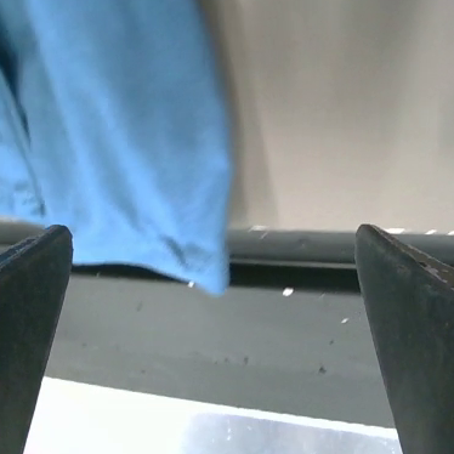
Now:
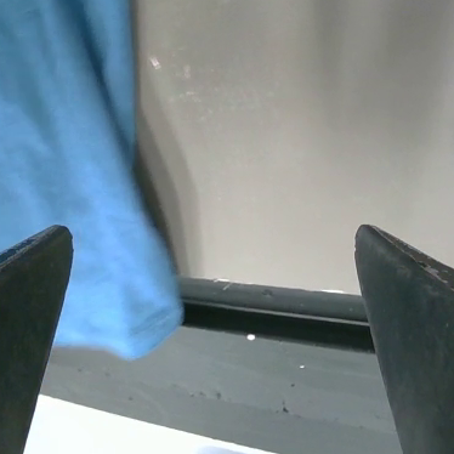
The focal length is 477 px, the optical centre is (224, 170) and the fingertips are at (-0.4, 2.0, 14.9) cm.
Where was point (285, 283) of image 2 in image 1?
[326, 227]
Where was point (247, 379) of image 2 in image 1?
[280, 340]
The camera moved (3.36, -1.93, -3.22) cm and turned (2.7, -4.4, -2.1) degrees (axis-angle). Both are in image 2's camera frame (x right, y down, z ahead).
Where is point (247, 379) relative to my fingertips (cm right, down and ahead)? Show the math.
In image 1: (280, 340)
Lens distortion: small
Without the rotation = (280, 340) rotated by (-2.7, 4.4, 2.1) degrees = (312, 371)
Parallax in x = 312 - 247 = 65 px
Pixels from centre = 312 - 224 = 88 px
Depth = (focal length * move right - pixels from centre * move ahead) / parallax = (477 * 3.36 - 88 * (-3.22)) / 65 = (1602.72 - (-283.36)) / 65 = 1886.08 / 65 = 29.0 cm
Right of the camera = (x - centre x) * depth / focal length = (247 - 224) * 29.0 / 477 = 1.4 cm
Down from the camera = (y - centre y) * depth / focal length = (379 - 170) * 29.0 / 477 = 12.7 cm
Offset = (right, down, depth) - fingertips = (1.4, 12.7, 29.0) - (-0.4, 2.0, 14.9) = (1.8, 10.7, 14.1) cm
If I closed now, would that point be between the fingertips? no
